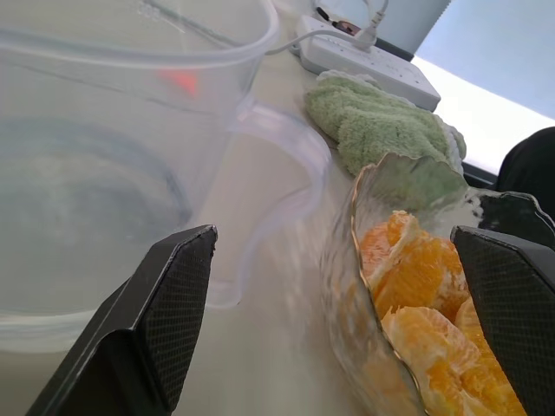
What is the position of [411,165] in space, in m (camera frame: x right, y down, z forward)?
(0.080, -0.025, 0.195)

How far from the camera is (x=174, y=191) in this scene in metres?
0.172

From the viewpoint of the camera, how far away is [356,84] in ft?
1.013

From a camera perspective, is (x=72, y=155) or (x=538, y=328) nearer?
(x=538, y=328)

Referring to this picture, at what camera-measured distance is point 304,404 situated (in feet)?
0.431

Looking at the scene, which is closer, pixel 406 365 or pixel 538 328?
pixel 538 328

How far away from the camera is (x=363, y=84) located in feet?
1.028

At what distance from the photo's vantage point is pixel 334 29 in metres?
0.402

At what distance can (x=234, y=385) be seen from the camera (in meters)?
0.124

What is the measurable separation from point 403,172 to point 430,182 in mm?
29

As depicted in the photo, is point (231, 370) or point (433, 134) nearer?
point (231, 370)

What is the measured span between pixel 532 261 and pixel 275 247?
0.398ft

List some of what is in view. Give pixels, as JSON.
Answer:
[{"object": "glass dish", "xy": [408, 285]}]

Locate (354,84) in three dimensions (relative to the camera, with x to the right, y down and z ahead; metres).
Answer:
(0.074, -0.113, 0.307)

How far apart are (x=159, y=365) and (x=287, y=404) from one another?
0.086 m

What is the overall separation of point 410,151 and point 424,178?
0.061 m

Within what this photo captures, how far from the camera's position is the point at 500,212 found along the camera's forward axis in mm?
212

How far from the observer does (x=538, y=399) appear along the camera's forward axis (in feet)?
0.213
